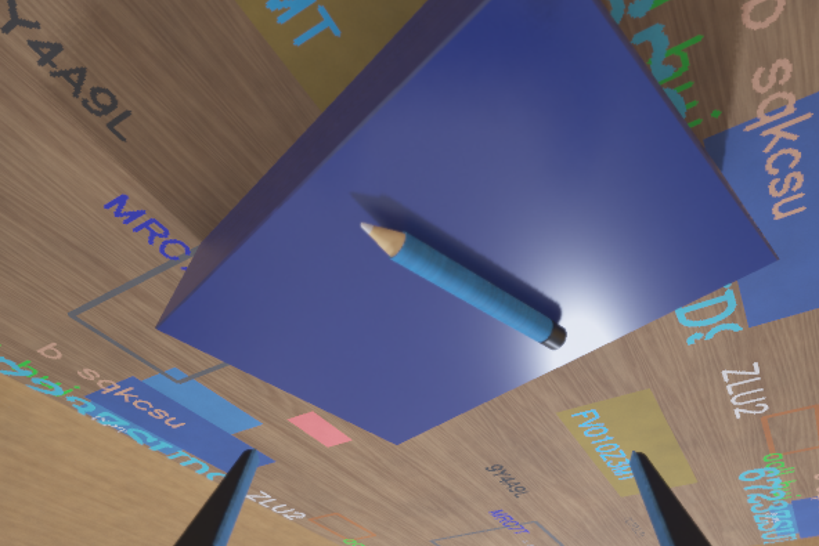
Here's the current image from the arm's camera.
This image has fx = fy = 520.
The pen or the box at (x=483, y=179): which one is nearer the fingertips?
pen
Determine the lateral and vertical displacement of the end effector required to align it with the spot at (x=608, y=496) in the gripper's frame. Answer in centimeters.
right 13.3 and down 25.5
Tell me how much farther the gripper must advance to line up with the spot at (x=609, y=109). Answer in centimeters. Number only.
4.0
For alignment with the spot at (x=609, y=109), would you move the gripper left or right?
right
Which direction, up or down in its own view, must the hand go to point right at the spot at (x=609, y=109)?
up
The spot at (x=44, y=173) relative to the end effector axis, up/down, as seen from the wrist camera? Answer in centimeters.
up 4.3
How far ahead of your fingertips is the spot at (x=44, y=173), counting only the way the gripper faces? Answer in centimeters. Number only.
10.6
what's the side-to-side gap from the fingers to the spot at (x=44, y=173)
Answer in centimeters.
left 16.4
